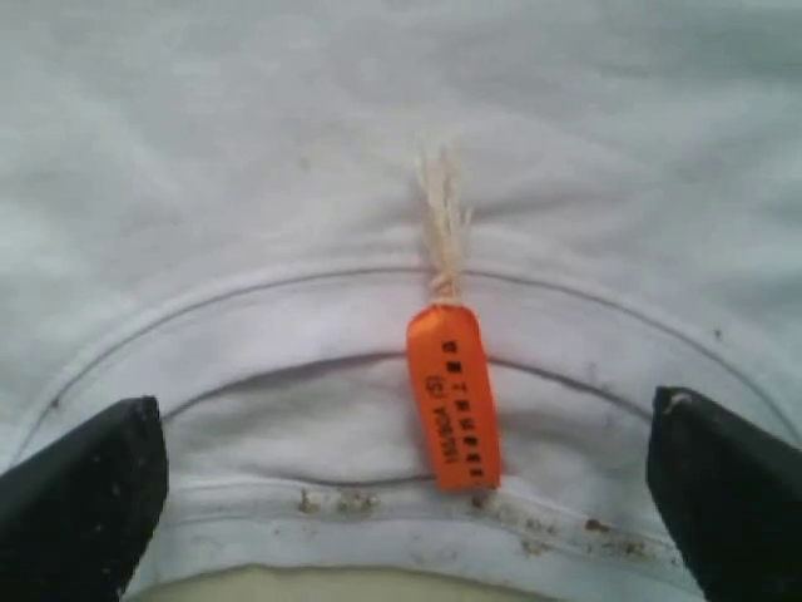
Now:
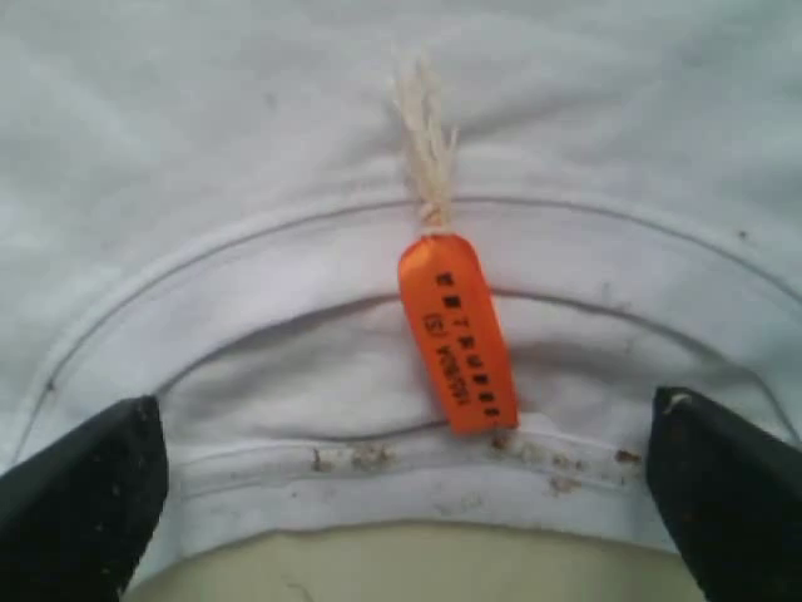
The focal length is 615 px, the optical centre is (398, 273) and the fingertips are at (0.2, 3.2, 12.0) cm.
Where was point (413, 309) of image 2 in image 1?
[417, 370]
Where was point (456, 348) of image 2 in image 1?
[452, 409]
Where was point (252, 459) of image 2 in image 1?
[241, 494]
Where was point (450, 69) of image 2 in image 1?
[471, 156]
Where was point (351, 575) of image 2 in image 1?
out of view
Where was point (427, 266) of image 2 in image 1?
[435, 332]
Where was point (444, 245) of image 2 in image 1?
[452, 314]
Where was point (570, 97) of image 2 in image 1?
[578, 194]
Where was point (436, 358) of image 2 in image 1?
[432, 417]
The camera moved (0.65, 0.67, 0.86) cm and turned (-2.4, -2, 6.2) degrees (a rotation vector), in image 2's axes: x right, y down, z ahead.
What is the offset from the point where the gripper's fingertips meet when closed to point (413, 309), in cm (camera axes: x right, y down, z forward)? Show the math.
Same point in image 1: (417, 370)
Lens distortion: small
Corrected for the turn = (417, 370) rotated by (2.4, 2, -6.2) degrees = (447, 340)
Disparity in x = 447 - 413 = 34 px
Pixels from centre = 447 - 398 = 49 px
Depth = (focal length * move right - pixels from centre * move ahead) / disparity = (615 * 0.65 - 49 * 0.86) / 34 = (399.75 - 42.14) / 34 = 357.61 / 34 = 10.5 cm
Right of the camera = (x - centre x) * depth / focal length = (413 - 398) * 10.5 / 615 = 0.3 cm
Down from the camera = (y - centre y) * depth / focal length = (309 - 273) * 10.5 / 615 = 0.6 cm
From the fingertips = (right, down, depth) - fingertips = (0.3, 0.6, 10.5) - (0.2, 3.2, 12.0) = (0.1, -2.6, -1.5) cm
Between the fingers? no
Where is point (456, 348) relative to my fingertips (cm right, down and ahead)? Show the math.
Same point in image 1: (452, 409)
Lens distortion: small
Corrected for the turn = (452, 409) rotated by (2.4, 2, -6.2) degrees = (486, 375)
Disparity in x = 486 - 456 = 30 px
Pixels from centre = 486 - 398 = 88 px
Depth = (focal length * move right - pixels from centre * move ahead) / disparity = (615 * 0.65 - 88 * 0.86) / 30 = (399.75 - 75.68) / 30 = 324.07 / 30 = 10.8 cm
Right of the camera = (x - centre x) * depth / focal length = (456 - 398) * 10.8 / 615 = 1.0 cm
Down from the camera = (y - centre y) * depth / focal length = (348 - 273) * 10.8 / 615 = 1.3 cm
From the fingertips = (right, down, depth) - fingertips = (1.0, 1.3, 10.8) - (0.2, 3.2, 12.0) = (0.8, -1.9, -1.2) cm
Between the fingers? no
